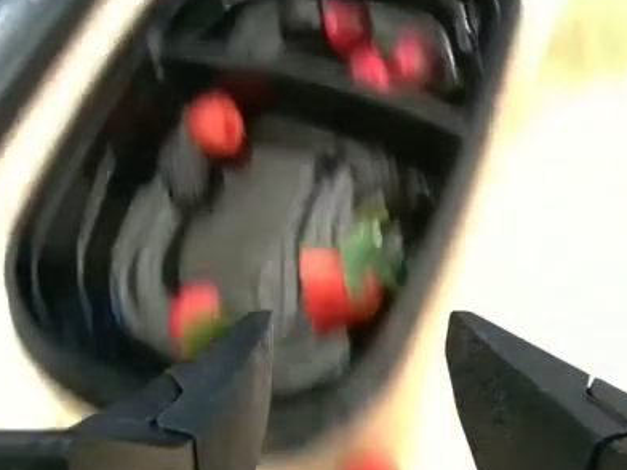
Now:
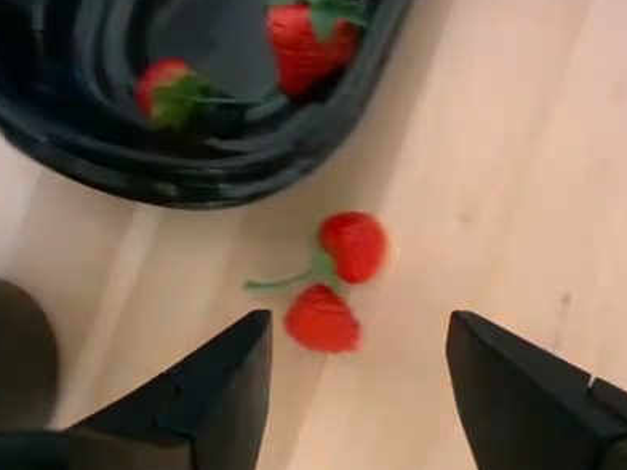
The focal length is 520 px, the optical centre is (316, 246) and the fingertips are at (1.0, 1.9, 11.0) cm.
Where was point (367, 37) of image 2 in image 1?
[399, 296]
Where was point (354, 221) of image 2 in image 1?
out of view
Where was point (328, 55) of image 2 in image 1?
[359, 308]
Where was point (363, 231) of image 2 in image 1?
out of view
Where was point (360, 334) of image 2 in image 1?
out of view
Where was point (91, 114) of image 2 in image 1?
[123, 349]
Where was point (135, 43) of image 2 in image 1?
[170, 264]
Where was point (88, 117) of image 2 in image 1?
[120, 354]
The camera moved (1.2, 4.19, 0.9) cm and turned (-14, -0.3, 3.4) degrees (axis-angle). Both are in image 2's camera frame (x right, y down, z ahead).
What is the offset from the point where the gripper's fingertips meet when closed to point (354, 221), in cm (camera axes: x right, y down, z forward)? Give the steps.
In image 1: out of view, so can't triangulate
Depth by eye ~ 18.7 cm
Right of the camera = (x - centre x) * depth / focal length = (354 - 316) * 18.7 / 520 = 1.4 cm
Down from the camera = (y - centre y) * depth / focal length = (221 - 246) * 18.7 / 520 = -0.9 cm
Offset = (right, down, depth) - fingertips = (1.4, -0.9, 18.7) - (1.0, 1.9, 11.0) = (0.4, -2.8, 7.7) cm
Between the fingers? no
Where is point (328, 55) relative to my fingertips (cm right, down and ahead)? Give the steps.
In image 1: (359, 308)
Lens distortion: small
With the camera's turn undone = (359, 308) rotated by (14, 0.3, -3.4) degrees = (362, 178)
Disparity in y = 178 - 55 = 123 px
Pixels from centre = 178 - 246 = -68 px
Depth = (focal length * move down - pixels from centre * move ahead) / disparity = (520 * 4.19 - (-68) * 0.9) / 123 = (2178.8 - (-61.2)) / 123 = 2240 / 123 = 18.2 cm
Right of the camera = (x - centre x) * depth / focal length = (328 - 316) * 18.2 / 520 = 0.4 cm
Down from the camera = (y - centre y) * depth / focal length = (55 - 246) * 18.2 / 520 = -6.7 cm
Offset = (right, down, depth) - fingertips = (0.4, -6.7, 18.2) - (1.0, 1.9, 11.0) = (-0.6, -8.6, 7.2) cm
Between the fingers? no
